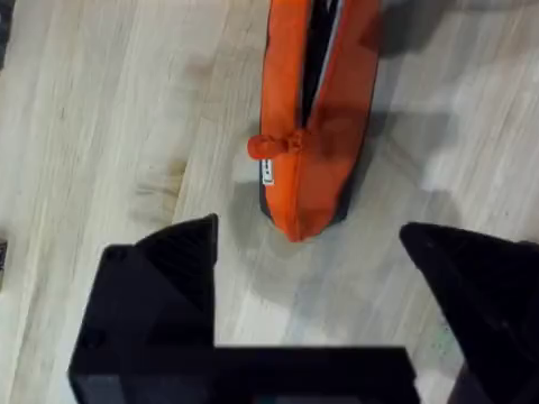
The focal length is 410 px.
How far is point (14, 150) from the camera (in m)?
0.45
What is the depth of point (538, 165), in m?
0.32
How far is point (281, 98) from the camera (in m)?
0.28
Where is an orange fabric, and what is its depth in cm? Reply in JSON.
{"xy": [312, 152], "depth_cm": 27.8}
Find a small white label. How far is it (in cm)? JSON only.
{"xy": [267, 178], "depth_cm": 32.4}
